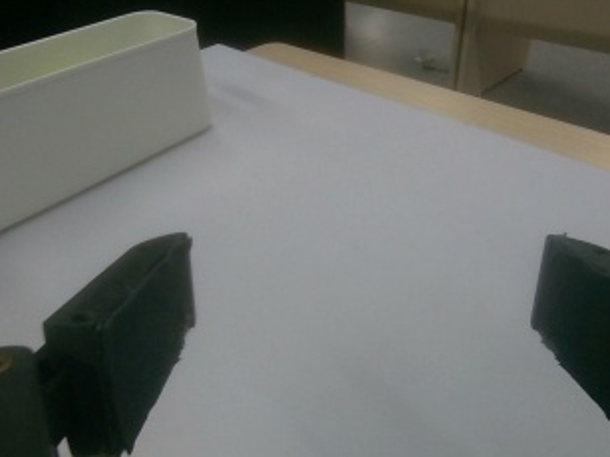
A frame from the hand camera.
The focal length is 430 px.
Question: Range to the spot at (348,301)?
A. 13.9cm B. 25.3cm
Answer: B

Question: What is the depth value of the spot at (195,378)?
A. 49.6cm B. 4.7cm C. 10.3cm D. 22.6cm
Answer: D

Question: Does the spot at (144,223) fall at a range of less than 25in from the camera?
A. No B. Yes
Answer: B

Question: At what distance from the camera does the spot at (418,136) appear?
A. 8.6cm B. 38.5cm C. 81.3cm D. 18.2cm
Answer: B

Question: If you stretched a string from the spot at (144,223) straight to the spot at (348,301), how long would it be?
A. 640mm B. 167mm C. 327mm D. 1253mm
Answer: B

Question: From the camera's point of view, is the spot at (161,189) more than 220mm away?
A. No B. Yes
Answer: B

